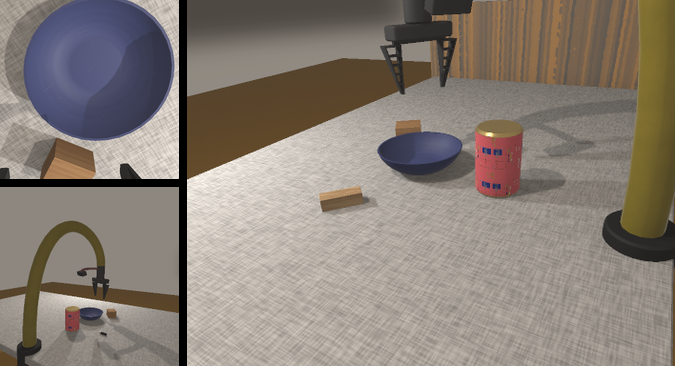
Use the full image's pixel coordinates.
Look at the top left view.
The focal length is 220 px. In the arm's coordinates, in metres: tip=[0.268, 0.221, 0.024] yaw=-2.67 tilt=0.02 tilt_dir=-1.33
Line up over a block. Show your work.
Block: at (67, 170)
Spot straight below the gripper: (68, 100)
Error right in the picture: about -0.004 m
Error up in the picture: about -0.079 m
Picture right, in the arm's axes = (cos(yaw), sin(yaw)) = (cos(-2.67), sin(-2.67)) = (-0.891, -0.454)
Picture up, in the arm's axes = (-sin(yaw), cos(yaw)) = (0.454, -0.891)
Move = error right * picture right + error up * picture up = -0.004 * (-0.891, -0.454) + (-0.079) * (0.454, -0.891) = (-0.032, 0.072) m
Goal = tip + move = (0.268, 0.221) + (-0.032, 0.072) = (0.236, 0.293) m
Length of the move = sqrt((-0.032)^2 + 0.072^2) = 0.079 m
Lined up before the move (within 0.02 m)? 0.079 >= 0.02, so no
